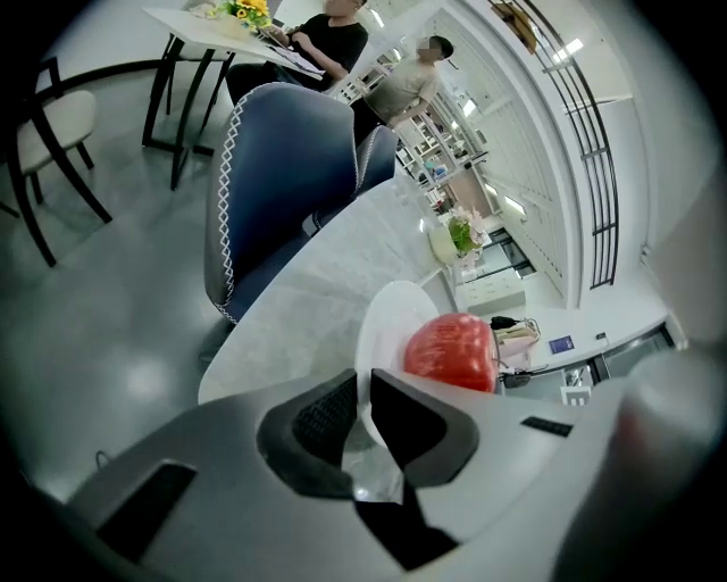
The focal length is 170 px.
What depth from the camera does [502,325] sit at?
2.711 m

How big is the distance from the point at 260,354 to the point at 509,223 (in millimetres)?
6831

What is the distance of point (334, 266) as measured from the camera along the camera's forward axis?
0.207 m

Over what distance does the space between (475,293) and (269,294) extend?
4637mm

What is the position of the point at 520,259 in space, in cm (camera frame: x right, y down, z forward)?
(469.5, -87.0, 399.9)

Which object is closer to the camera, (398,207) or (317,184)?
(317,184)

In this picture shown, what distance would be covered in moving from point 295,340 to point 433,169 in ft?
9.604

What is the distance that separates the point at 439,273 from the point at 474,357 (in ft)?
1.313

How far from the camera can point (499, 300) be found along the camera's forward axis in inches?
128.25

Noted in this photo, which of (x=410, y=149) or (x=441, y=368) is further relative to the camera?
(x=410, y=149)

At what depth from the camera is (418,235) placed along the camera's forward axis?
1.690 feet

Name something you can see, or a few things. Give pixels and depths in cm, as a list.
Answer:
- thin white plate (389, 324): 13.6 cm
- apple (452, 352): 11.3 cm

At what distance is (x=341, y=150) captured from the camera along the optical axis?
31.6 centimetres

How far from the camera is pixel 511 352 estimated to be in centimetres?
243.0

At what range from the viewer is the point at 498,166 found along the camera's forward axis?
130.39 inches

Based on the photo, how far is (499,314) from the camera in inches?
132.22

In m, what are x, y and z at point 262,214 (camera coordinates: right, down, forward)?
(-0.157, -0.119, 0.239)

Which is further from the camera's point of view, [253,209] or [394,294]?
[253,209]
